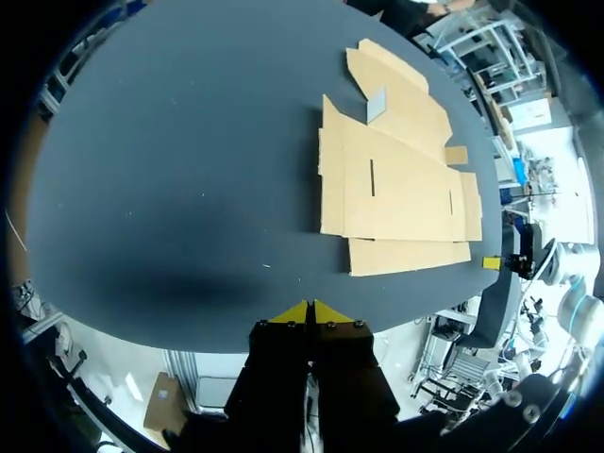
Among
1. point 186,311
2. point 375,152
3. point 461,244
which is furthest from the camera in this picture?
point 461,244

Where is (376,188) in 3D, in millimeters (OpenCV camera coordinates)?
(74, -51, 212)

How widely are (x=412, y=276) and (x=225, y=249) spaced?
22.7 cm

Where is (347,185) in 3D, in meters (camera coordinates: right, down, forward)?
(0.038, -0.049, 0.197)

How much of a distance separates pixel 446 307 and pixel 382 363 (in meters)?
1.283

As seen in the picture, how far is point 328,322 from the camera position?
83 millimetres

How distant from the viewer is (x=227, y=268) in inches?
5.92

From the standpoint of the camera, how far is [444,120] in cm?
30.0

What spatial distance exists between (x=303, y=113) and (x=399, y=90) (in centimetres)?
21.4

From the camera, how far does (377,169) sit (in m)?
0.215

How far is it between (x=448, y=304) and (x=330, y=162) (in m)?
0.329

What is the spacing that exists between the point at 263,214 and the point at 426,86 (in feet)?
1.442

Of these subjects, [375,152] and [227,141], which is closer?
[227,141]

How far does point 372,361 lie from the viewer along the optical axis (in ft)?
0.213

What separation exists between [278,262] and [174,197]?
10.6cm

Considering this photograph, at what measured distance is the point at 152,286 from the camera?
4.81 inches

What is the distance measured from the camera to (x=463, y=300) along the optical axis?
0.318m

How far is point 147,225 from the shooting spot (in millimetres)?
123

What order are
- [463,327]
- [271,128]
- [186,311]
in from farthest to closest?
[463,327]
[271,128]
[186,311]

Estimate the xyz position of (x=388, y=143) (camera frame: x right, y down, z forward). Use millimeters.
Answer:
(101, -116, 225)

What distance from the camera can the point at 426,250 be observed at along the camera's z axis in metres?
0.246

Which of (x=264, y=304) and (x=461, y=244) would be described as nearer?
(x=264, y=304)
